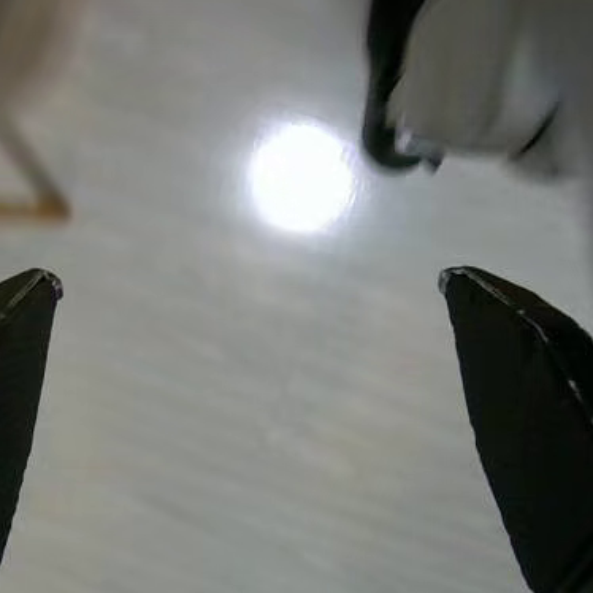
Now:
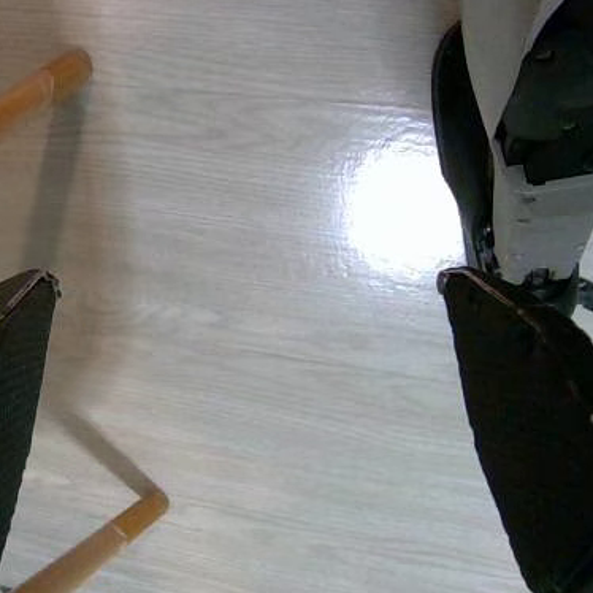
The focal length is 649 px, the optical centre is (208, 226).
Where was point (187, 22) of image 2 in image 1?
out of view
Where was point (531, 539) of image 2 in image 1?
on the gripper
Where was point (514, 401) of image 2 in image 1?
on the gripper
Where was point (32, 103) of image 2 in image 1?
out of view
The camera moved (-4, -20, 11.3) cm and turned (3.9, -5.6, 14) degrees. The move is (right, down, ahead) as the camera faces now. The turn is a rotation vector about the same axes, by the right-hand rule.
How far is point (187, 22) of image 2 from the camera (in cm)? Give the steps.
Match in image 1: out of view, so can't triangulate
Estimated depth ≈ 47.2 cm
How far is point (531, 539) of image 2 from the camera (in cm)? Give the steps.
Match in image 1: it moves with the camera, so can't triangulate
Estimated depth ≈ 8.0 cm
